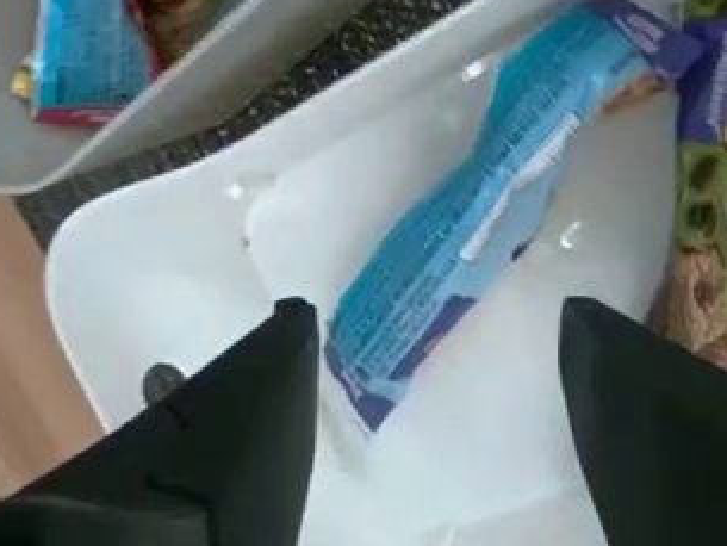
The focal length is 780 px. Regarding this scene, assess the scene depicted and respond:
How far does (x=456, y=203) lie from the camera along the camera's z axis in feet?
0.624

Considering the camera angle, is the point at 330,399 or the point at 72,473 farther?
the point at 330,399

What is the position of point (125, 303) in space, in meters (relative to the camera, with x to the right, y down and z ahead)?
(-0.057, 0.007, 0.190)

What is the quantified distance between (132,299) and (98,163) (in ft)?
0.112

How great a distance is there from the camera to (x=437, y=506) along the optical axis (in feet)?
0.798

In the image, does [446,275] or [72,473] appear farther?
[446,275]

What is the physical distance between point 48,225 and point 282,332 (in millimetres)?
207

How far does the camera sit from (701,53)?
17.5cm

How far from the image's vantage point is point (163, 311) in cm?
20.3

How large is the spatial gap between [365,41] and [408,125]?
0.089ft

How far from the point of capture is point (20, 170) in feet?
0.602

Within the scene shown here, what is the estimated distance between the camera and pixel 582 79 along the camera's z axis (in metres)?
0.175

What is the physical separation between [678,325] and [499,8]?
0.085 m

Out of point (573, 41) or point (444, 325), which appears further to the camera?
point (444, 325)

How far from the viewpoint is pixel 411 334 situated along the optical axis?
205 mm

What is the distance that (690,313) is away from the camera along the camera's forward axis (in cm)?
18.1

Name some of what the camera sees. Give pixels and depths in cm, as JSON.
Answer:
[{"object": "blue granola bar", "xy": [508, 191], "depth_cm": 18.6}, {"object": "blue-and-tan bar", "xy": [463, 227], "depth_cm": 19.1}]

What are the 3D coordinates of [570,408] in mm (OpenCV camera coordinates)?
(27, 18, 104)
